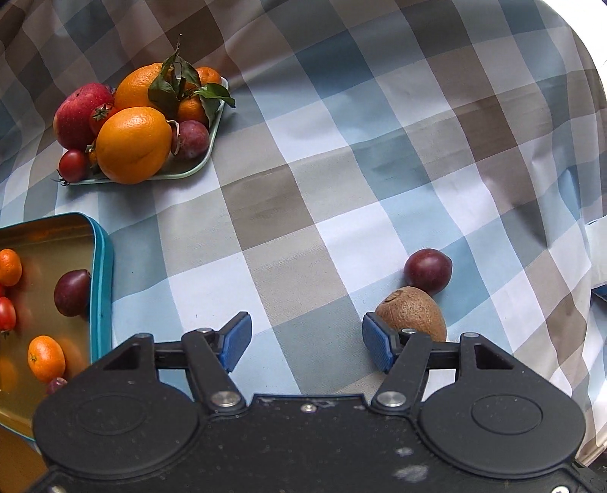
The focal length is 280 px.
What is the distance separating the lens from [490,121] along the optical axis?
246 mm

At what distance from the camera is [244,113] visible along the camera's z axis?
275 mm

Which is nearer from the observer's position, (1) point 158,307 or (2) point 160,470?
(2) point 160,470

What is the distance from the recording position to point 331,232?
236 mm

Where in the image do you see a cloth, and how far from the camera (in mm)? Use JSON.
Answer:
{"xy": [341, 197], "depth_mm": 248}

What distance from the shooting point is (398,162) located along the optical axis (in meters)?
0.262

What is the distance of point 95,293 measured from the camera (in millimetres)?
171

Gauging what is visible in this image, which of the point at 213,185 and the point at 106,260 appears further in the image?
the point at 213,185

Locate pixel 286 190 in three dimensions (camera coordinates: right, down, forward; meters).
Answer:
(-0.020, -0.052, 0.244)

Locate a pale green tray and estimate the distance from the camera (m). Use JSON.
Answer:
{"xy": [197, 165], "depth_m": 0.240}

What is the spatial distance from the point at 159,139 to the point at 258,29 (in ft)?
0.553

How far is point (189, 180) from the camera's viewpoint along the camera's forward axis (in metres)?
0.241

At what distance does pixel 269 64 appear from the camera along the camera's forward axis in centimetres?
26.4

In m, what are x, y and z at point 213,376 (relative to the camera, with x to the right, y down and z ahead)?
(-0.027, 0.035, 0.069)

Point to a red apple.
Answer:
[77,113]

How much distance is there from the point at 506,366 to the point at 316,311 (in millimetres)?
157

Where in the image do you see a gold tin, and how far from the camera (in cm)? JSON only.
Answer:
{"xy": [99, 280], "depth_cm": 17.8}

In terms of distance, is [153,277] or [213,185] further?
[213,185]

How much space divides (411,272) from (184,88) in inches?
10.77

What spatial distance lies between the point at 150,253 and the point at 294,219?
0.128 metres

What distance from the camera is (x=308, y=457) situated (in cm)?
4.4
